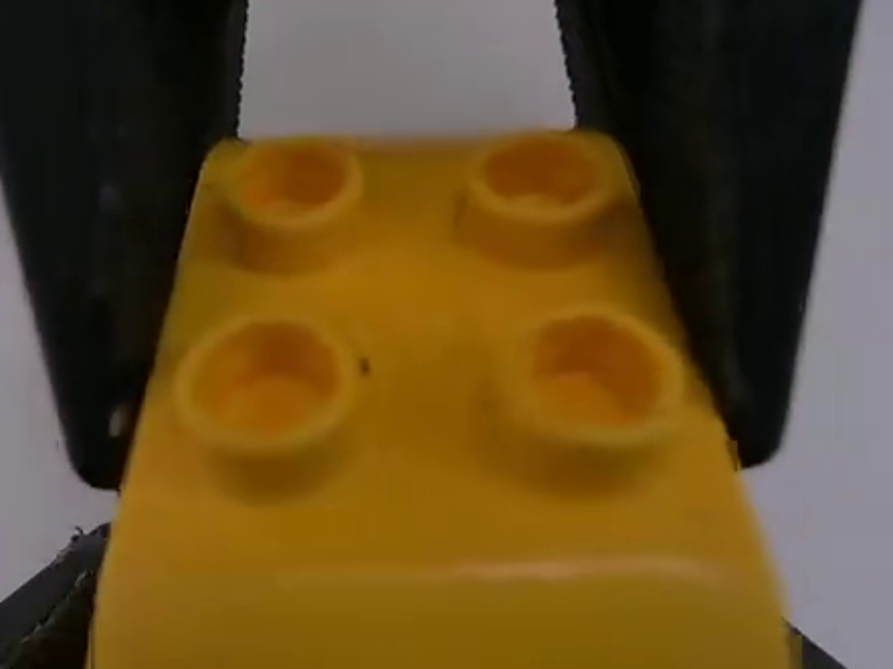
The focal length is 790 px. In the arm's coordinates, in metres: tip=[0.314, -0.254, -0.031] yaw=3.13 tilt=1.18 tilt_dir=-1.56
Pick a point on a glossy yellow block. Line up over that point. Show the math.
Glossy yellow block: at (413, 399)
Spot straight below the gripper: (370, 572)
Gap right in the picture ≈ 0.005 m
Gap up in the picture ≈ -0.010 m (measured in the arm's xy plane; from this camera angle, the point appears above the landing spot)
Picture right, in the arm's axes = (cos(yaw), sin(yaw)) = (cos(3.13), sin(3.13)) = (-1.000, 0.012)
Picture up, in the arm's axes = (-sin(yaw), cos(yaw)) = (-0.012, -1.000)
Move = gap right × picture right + gap up × picture up = 0.005 × (-1.000, 0.012) + (-0.010) × (-0.012, -1.000) = (-0.005, 0.010) m
New position = tip + move = (0.314, -0.254) + (-0.005, 0.010) = (0.309, -0.244) m
Distance to move = √((-0.005)² + 0.010²) = 0.011 m
Already lined up (within 0.02 m)? 0.011 < 0.02, so yes
